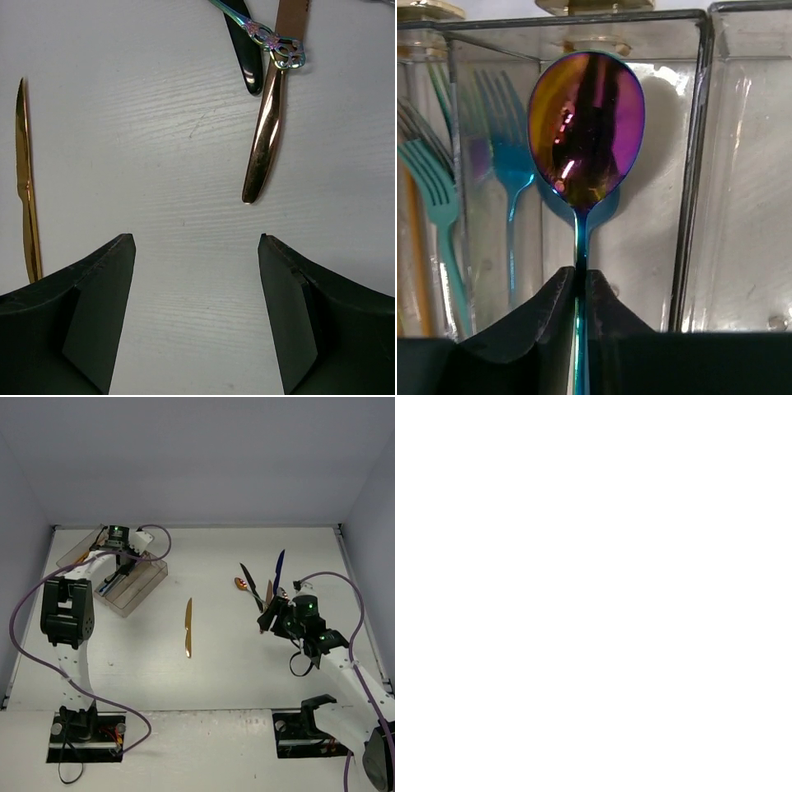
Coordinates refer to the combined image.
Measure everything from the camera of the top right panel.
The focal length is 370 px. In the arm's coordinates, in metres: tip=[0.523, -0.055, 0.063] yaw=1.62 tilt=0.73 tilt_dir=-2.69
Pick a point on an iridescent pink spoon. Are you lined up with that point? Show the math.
Iridescent pink spoon: at (584, 128)
Going straight down, the gripper lands at: (580, 276)
Gap right in the picture ≈ 0.006 m
Gap up in the picture ≈ 0.056 m
Picture right, in the arm's axes = (cos(yaw), sin(yaw)) = (cos(1.62), sin(1.62)) = (-0.049, 0.999)
Picture up, in the arm's axes = (-sin(yaw), cos(yaw)) = (-0.999, -0.049)
Move = gap right × picture right + gap up × picture up = 0.006 × (-0.049, 0.999) + 0.056 × (-0.999, -0.049) = (-0.056, 0.003) m
New position = tip + move = (0.523, -0.055) + (-0.056, 0.003) = (0.467, -0.052) m
Length of the move = √((-0.056)² + 0.003²) = 0.056 m
Lined up (within 0.02 m)? 0.056 ≥ 0.02, so no
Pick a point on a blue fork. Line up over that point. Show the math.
Blue fork: at (507, 161)
Going straight down, the gripper lands at: (580, 276)
Gap right in the picture ≈ -0.046 m
Gap up in the picture ≈ 0.044 m
Picture right, in the arm's axes = (cos(yaw), sin(yaw)) = (cos(1.62), sin(1.62)) = (-0.049, 0.999)
Picture up, in the arm's axes = (-sin(yaw), cos(yaw)) = (-0.999, -0.049)
Move = gap right × picture right + gap up × picture up = -0.046 × (-0.049, 0.999) + 0.044 × (-0.999, -0.049) = (-0.042, -0.048) m
New position = tip + move = (0.523, -0.055) + (-0.042, -0.048) = (0.481, -0.103) m
Length of the move = √((-0.042)² + (-0.048)²) = 0.064 m
Lined up already (within 0.02 m)? 0.064 ≥ 0.02, so no
